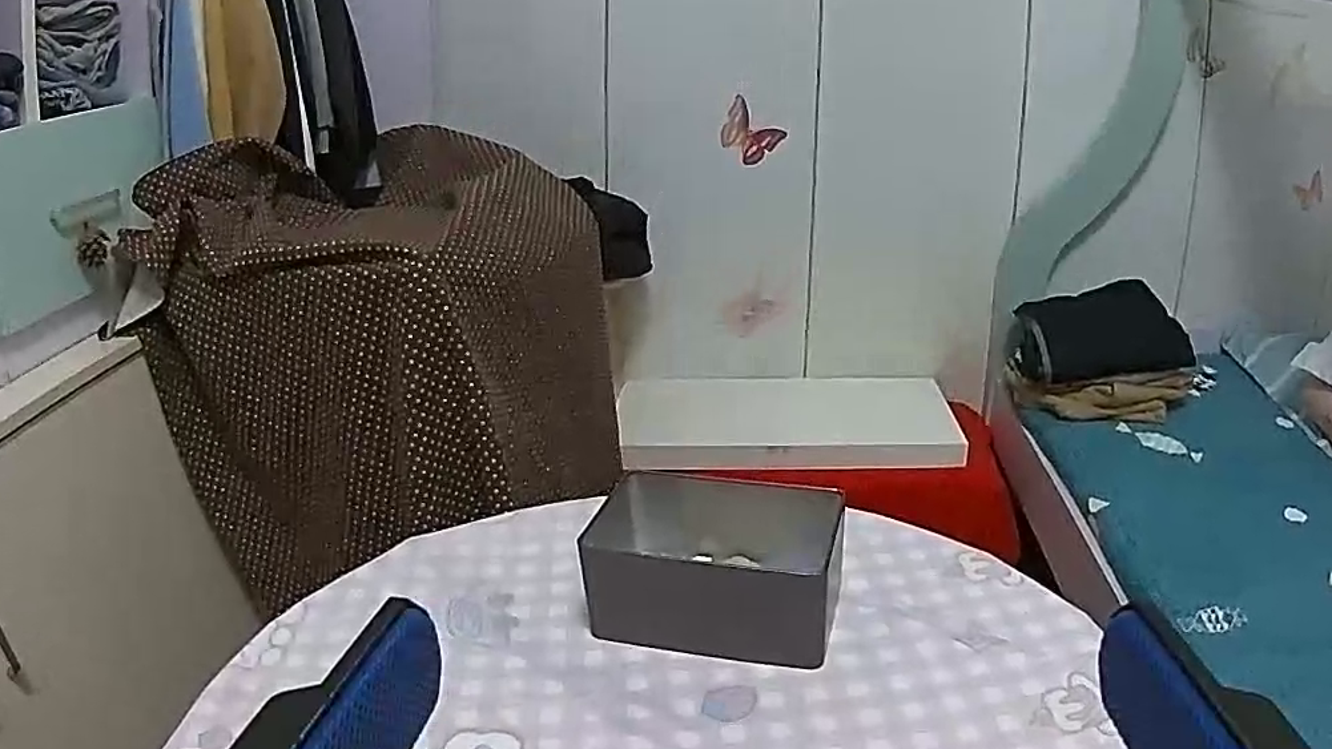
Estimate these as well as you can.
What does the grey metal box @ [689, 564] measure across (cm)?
14.7 cm
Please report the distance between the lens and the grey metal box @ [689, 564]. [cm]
44.0 cm
